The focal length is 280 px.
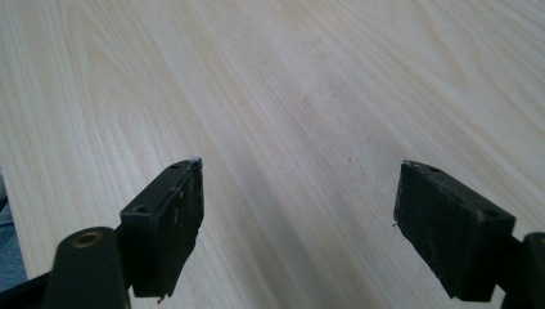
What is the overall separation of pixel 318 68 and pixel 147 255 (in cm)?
13.1

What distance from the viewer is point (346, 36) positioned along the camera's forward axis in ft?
0.54

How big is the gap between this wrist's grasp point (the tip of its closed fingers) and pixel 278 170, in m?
0.03

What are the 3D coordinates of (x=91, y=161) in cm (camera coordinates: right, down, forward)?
(-9.9, 0.4, 15.2)

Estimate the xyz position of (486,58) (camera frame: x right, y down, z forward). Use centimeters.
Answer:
(11.7, -5.2, 15.2)

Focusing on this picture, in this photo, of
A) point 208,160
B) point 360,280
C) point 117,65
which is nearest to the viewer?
point 360,280

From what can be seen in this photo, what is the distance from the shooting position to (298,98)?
0.15 metres

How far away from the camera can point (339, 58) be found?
160mm

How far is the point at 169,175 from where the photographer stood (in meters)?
0.08

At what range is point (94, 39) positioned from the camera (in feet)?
0.59

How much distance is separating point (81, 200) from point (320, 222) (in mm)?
124

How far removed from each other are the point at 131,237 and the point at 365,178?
10.7 cm

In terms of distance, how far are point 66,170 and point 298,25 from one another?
157 mm

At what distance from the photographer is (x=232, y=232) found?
134mm

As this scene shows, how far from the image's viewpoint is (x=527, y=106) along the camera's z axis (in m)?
0.14

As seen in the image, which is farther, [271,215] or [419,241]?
[271,215]

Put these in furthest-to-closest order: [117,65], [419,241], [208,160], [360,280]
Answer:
[117,65] > [208,160] > [360,280] > [419,241]

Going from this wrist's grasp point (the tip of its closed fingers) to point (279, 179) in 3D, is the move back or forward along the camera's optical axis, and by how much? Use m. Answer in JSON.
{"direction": "forward", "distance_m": 0.028}

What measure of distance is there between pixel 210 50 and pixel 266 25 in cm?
3.8

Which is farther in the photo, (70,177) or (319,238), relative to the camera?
(70,177)

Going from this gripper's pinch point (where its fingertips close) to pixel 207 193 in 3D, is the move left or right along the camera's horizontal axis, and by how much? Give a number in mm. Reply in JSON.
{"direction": "left", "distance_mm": 41}

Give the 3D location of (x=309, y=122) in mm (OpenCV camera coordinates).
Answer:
(20, -17, 148)

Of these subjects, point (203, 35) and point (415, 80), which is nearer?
point (415, 80)

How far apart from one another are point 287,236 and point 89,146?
0.12 meters

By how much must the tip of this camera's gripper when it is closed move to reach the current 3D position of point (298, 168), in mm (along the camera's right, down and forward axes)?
(5, 0, 29)

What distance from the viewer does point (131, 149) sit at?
0.15 meters

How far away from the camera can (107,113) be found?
161 mm
